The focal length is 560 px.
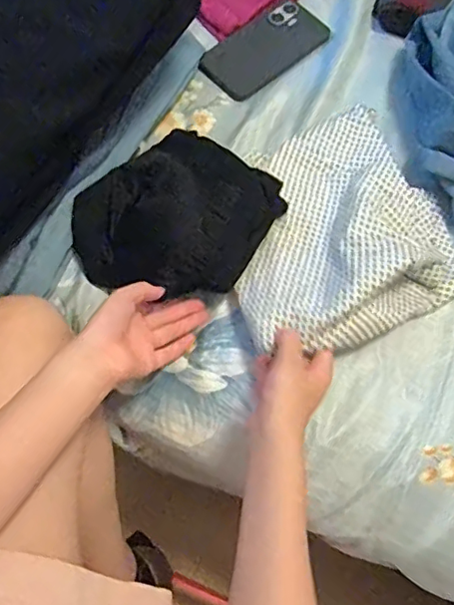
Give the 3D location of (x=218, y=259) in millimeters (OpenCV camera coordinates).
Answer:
(-10, -40, 547)

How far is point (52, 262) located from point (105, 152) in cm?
12.5

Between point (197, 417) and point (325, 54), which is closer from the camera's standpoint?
point (197, 417)

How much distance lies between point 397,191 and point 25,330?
395mm

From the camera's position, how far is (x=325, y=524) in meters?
0.541

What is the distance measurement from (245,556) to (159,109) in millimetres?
466

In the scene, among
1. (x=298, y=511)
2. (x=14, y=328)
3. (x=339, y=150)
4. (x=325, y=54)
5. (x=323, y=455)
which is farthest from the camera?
(x=325, y=54)

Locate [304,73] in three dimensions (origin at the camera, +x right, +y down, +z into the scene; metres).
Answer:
(0.093, -0.276, 0.699)

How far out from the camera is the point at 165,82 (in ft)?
2.064

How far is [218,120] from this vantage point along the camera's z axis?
2.178 ft

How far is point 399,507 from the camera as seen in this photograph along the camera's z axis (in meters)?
0.525

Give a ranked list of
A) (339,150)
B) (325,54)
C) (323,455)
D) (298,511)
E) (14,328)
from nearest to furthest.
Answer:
1. (298,511)
2. (14,328)
3. (323,455)
4. (339,150)
5. (325,54)

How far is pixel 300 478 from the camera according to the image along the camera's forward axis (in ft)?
1.372

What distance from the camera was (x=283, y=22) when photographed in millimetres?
721

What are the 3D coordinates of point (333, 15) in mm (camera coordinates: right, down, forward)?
(134, -364, 742)

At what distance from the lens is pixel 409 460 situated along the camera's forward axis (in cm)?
52.0

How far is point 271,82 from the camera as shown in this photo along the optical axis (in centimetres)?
69.6

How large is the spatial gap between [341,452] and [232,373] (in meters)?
0.126

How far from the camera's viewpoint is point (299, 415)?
1.524 feet

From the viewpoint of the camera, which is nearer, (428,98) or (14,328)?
(14,328)

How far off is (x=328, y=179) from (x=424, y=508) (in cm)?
33.9

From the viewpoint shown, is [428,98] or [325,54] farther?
[325,54]

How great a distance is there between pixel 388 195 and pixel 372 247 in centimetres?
8.2
